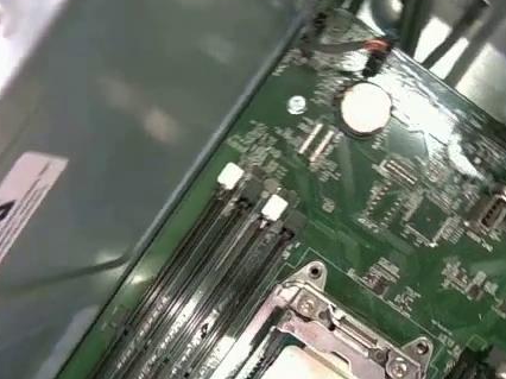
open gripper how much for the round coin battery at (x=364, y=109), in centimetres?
2.0cm
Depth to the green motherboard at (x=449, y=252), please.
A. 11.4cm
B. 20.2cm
B
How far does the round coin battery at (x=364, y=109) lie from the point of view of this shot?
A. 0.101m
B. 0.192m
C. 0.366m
B
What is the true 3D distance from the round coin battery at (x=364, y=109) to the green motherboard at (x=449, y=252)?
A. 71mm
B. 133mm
A
